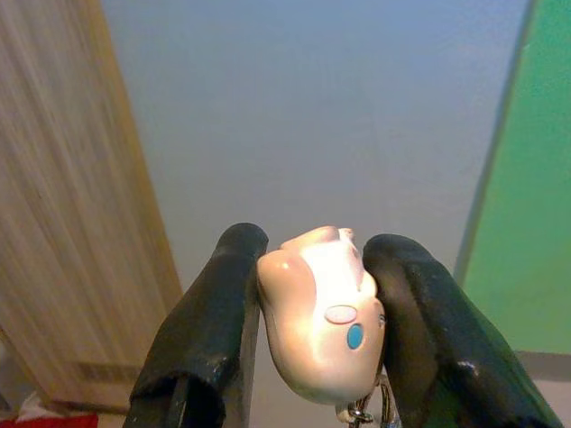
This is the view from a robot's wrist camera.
Identify the one closer to the camera: point x=364, y=397 or point x=215, y=50.
point x=364, y=397
Let me know whether the pale pink charm at x=319, y=307 is farther from the camera than 20 cm.
no
How far does point x=462, y=17 lie from the point of view of this shot (cm)?
22.1 cm
From where the camera sits, does point x=210, y=68 lie nearer than point x=449, y=299?
no
Seen from the camera, which is farther off, point x=21, y=389 or point x=485, y=145?
point x=21, y=389
